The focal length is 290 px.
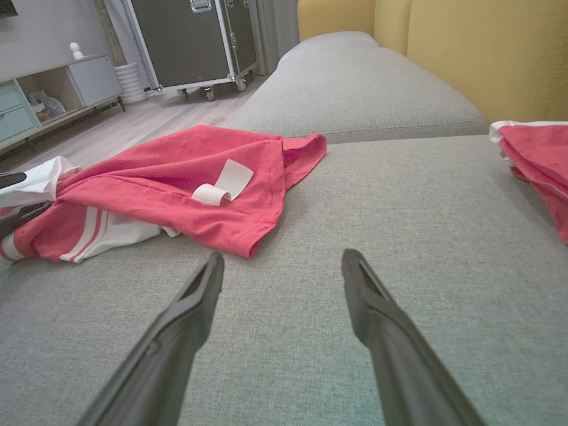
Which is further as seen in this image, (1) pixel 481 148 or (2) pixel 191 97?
(2) pixel 191 97

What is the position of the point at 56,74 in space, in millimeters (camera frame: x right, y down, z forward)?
(-1755, -1073, 2239)

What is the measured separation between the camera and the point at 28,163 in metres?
1.869

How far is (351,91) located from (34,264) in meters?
0.644

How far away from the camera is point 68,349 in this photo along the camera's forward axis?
16.8cm

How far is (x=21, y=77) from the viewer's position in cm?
190.5

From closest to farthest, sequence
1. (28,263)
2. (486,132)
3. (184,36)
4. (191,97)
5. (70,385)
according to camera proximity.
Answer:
(70,385), (28,263), (486,132), (184,36), (191,97)

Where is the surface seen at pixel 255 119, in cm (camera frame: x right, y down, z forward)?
(-6.0, -19.8, 63.9)

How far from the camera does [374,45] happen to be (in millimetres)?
1594

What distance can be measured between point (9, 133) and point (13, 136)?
30mm

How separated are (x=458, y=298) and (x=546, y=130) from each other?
181mm

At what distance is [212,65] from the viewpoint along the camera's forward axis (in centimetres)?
245.7

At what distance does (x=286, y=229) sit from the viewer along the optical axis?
0.231m

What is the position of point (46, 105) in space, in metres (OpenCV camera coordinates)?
(-1.834, -0.832, 2.227)

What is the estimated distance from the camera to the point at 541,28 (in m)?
0.448

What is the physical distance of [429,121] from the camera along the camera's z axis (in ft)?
1.770

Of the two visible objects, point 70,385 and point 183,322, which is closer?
point 183,322

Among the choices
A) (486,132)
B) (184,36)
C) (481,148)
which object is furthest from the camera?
(184,36)

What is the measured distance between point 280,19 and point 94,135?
2.227 metres

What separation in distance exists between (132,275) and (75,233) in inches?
3.09

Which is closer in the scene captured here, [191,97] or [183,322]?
[183,322]

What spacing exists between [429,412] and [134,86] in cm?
357.9

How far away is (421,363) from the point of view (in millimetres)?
61
